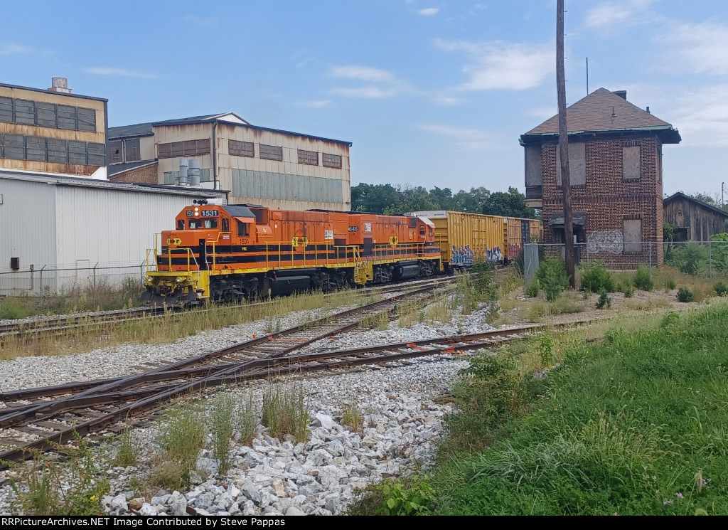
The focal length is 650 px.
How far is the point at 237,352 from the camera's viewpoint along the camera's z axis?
12.9m

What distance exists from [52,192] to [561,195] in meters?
22.5

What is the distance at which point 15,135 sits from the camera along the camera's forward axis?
3475cm

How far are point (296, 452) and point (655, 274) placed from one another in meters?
20.3

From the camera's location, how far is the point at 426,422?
8375mm

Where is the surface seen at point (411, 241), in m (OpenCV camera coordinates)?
(2.36, -1.16, 32.16)

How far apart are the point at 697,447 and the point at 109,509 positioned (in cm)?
489

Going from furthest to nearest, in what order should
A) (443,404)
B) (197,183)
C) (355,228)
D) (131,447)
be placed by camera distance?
(197,183)
(355,228)
(443,404)
(131,447)

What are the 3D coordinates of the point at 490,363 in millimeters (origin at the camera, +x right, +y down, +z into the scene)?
(1711, 1332, 8805)

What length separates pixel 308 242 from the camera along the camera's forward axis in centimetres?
2442

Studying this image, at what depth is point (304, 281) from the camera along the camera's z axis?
23.9 metres

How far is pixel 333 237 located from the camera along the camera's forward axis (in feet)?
85.3

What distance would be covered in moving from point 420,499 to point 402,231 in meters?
26.4

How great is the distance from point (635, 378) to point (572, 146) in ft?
84.7

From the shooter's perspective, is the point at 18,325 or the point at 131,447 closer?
the point at 131,447

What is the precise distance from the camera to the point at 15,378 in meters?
10.5

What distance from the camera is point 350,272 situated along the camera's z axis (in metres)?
27.3

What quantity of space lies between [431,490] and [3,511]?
3.54 m

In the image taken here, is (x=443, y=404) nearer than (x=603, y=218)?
Yes

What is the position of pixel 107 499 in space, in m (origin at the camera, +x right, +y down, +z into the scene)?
(-2.25, 2.06, 5.73)

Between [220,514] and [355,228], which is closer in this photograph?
[220,514]

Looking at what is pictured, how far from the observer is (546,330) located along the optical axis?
14.0m

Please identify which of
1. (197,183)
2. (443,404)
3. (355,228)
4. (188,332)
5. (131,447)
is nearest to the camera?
(131,447)
